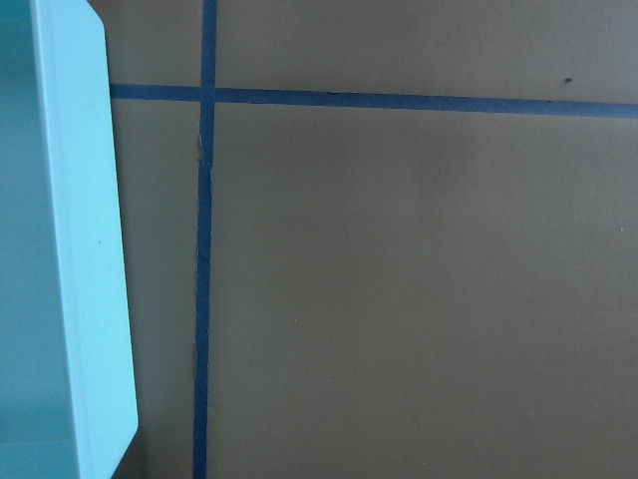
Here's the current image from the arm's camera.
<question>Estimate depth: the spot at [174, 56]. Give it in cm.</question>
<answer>Approximately 32.6 cm.</answer>
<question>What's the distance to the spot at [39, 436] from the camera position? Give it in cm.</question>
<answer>It's 33.8 cm away.</answer>
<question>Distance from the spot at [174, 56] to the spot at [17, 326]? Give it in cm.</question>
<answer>Approximately 22.5 cm.</answer>
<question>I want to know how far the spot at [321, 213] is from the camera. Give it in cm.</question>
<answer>I'd estimate 33.7 cm.</answer>
